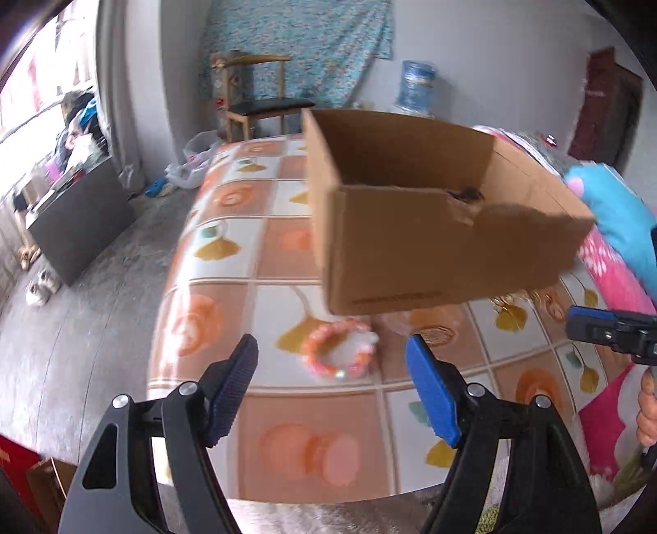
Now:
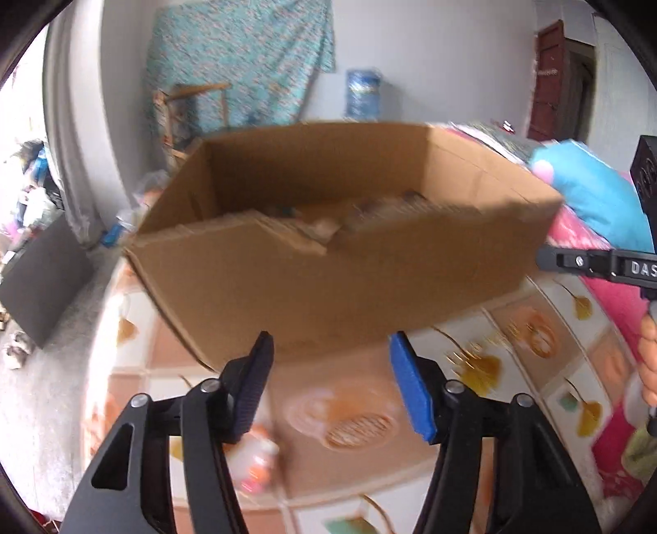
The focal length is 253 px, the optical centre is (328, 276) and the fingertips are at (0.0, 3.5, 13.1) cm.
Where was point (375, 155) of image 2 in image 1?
[448, 150]
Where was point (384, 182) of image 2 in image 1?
[452, 173]
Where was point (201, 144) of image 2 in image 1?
[316, 113]
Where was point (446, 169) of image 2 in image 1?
[505, 174]
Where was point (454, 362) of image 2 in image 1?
[494, 302]
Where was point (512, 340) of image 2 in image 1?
[535, 302]
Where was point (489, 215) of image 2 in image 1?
[549, 219]
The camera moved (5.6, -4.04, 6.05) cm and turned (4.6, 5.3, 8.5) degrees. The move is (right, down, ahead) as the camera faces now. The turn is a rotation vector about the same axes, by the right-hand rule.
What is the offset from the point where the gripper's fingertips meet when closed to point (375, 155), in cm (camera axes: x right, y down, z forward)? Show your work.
Match in image 1: (448, 150)
Lens distortion: too large to triangulate
Depth by eye ≈ 29.3 cm
Right of the camera ≈ 6.0 cm
Down from the camera ≈ -15.5 cm
Offset = (right, down, depth) − fingertips = (6.0, -15.5, 29.3) − (0.0, 3.5, 13.1) = (6.0, -19.0, 16.2) cm
Between the fingers? no
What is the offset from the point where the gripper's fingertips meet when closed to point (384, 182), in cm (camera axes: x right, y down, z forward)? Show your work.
Match in image 1: (452, 173)
Lens distortion: too large to triangulate
Depth by eye ≈ 32.3 cm
Right of the camera ≈ 7.6 cm
Down from the camera ≈ -12.9 cm
Offset = (right, down, depth) − fingertips = (7.6, -12.9, 32.3) − (0.0, 3.5, 13.1) = (7.6, -16.4, 19.2) cm
Between the fingers? no
